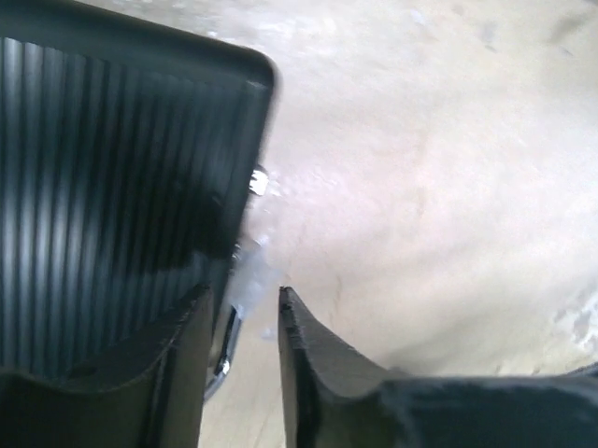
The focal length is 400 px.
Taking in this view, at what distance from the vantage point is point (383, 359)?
0.34m

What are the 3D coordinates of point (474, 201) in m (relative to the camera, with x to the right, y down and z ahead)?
(0.127, -0.017, 0.304)

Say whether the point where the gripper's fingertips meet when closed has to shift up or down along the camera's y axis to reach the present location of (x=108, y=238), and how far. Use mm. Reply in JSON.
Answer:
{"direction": "up", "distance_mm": 20}

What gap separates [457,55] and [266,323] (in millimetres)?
205

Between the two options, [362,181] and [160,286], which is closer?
[160,286]

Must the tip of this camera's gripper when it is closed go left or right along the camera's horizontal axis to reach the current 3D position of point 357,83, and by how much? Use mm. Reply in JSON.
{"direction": "right", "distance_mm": 52}

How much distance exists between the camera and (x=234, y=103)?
13.7cm

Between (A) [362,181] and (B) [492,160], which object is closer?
(A) [362,181]

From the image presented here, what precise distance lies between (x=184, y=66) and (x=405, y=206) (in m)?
0.19

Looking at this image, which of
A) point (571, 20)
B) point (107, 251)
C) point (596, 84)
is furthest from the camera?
point (596, 84)

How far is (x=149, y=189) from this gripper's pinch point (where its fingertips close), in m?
0.05

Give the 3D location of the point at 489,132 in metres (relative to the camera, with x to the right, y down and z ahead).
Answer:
(0.128, -0.062, 0.281)

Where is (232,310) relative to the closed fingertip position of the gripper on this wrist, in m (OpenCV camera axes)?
(-0.022, 0.028, 0.101)

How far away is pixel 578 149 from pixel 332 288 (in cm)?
22.4

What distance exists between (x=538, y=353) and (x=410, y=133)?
335 millimetres

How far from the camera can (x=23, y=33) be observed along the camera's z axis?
4.10 inches

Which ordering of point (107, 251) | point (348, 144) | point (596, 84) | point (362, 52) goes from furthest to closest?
point (596, 84) → point (348, 144) → point (362, 52) → point (107, 251)

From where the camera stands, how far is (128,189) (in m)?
0.13

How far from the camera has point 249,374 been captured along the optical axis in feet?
0.94

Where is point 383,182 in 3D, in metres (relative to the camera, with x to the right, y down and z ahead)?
(0.053, -0.026, 0.262)

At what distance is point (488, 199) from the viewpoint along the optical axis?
1.016 feet

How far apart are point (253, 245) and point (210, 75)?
4.99 inches

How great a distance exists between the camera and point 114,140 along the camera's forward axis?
0.408 ft

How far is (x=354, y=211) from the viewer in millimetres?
262

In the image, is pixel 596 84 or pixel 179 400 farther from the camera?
pixel 596 84

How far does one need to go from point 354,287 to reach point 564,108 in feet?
0.65

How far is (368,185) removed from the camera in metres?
0.26
